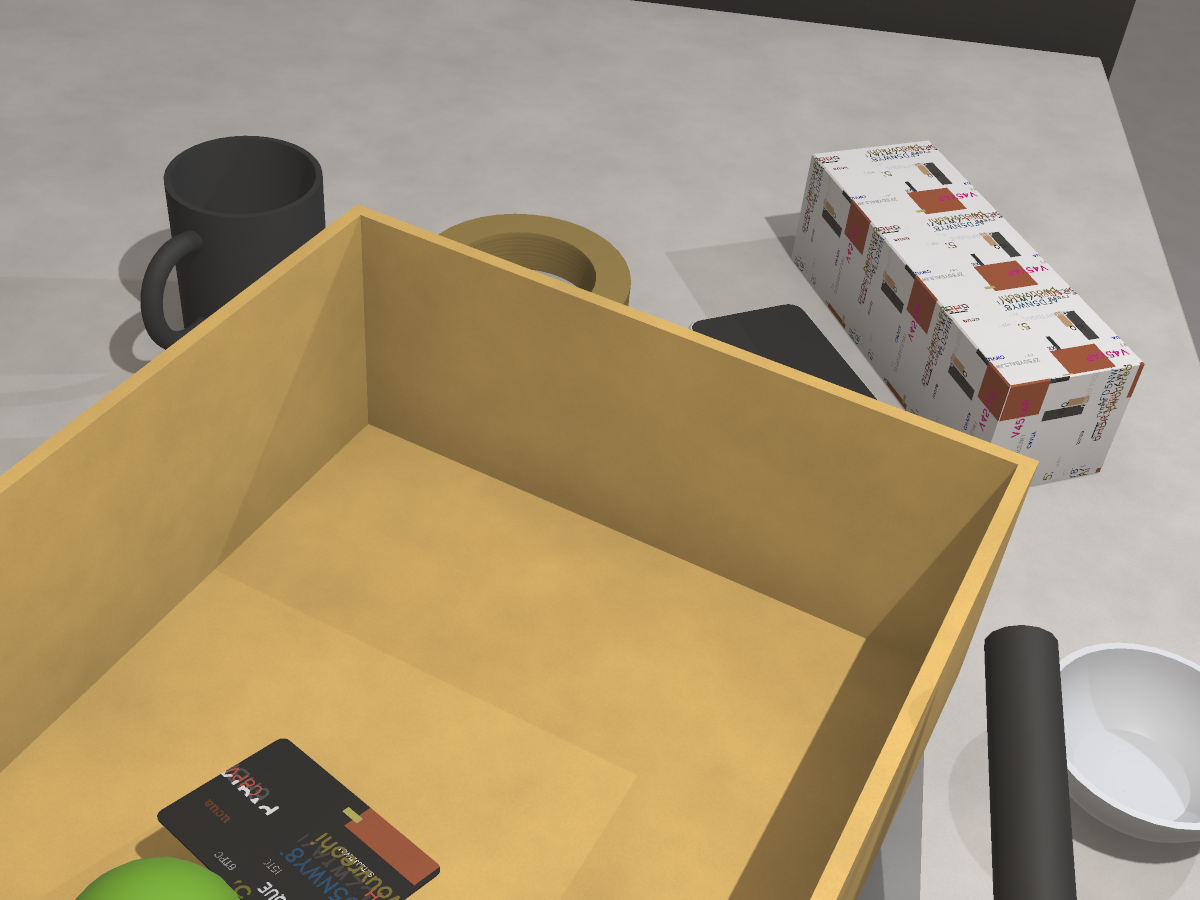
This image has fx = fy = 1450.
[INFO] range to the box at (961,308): 68.7 centimetres
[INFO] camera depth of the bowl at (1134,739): 58.5 centimetres
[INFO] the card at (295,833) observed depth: 48.6 centimetres
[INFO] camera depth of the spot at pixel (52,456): 49.2 centimetres
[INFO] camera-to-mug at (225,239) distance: 67.0 centimetres
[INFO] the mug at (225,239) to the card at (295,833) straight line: 30.0 centimetres
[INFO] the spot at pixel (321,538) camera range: 63.3 centimetres
